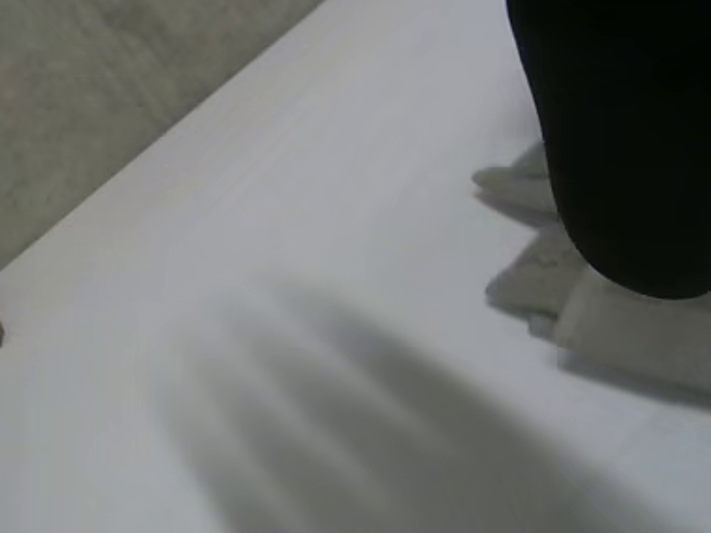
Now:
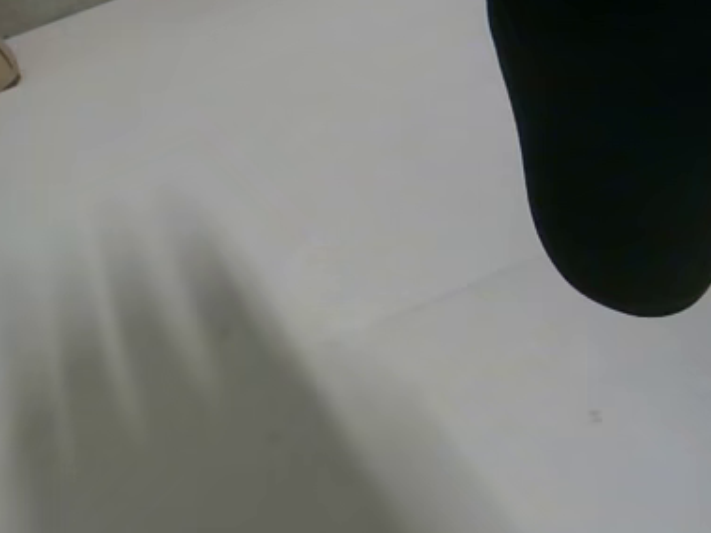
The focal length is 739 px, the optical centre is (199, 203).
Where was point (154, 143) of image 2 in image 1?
[149, 394]
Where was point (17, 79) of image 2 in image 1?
[1, 337]
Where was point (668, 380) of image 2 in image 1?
out of view
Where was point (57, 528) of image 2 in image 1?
out of view
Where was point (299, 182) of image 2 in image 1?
[309, 415]
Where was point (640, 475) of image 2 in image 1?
out of view
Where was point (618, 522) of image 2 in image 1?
out of view
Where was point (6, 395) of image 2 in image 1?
out of view
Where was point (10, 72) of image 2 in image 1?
out of view
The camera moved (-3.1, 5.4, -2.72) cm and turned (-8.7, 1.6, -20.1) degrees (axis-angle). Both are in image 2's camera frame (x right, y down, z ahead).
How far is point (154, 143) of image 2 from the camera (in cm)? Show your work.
Same point in image 1: (149, 394)
Lens distortion: small
Without the rotation = (149, 394) rotated by (8.7, -1.6, 20.1) degrees = (88, 249)
Disparity in y = 249 - 143 = 106 px
Pixels from centre = 249 - 203 = 46 px
Depth = (focal length * move down - pixels from centre * move ahead) / disparity = (739 * 5.4 - 46 * (-2.72)) / 106 = (3990.6 - (-125.12)) / 106 = 4115.72 / 106 = 38.8 cm
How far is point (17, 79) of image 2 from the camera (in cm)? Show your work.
Same point in image 1: (1, 337)
Lens distortion: small
Without the rotation = (1, 337) rotated by (8.7, -1.6, 20.1) degrees = (-34, 147)
Disparity in y = 147 - 79 = 68 px
Pixels from centre = 147 - 203 = -56 px
Depth = (focal length * move down - pixels from centre * move ahead) / disparity = (739 * 5.4 - (-56) * (-2.72)) / 68 = (3990.6 - 152.32) / 68 = 3838.28 / 68 = 56.4 cm
